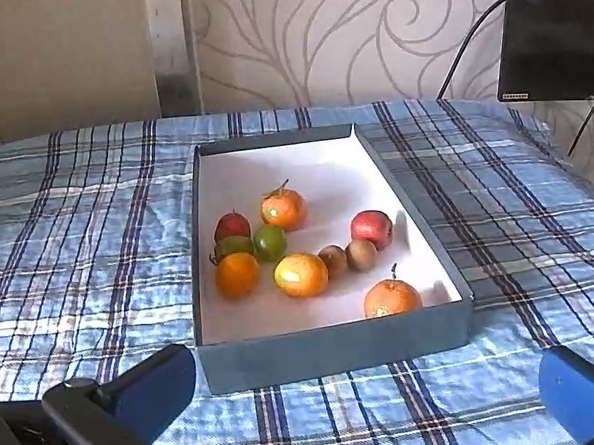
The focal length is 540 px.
Which image half, left or right, should the arm drop a lid in so it is on the other side from the part of the blue plaid cloth located at <27, 265>?
Answer:
Right.
Once the photo is flipped top to bottom, which side of the frame holds the blue plaid cloth located at <27, 265>, left or right?
Answer:
Left.
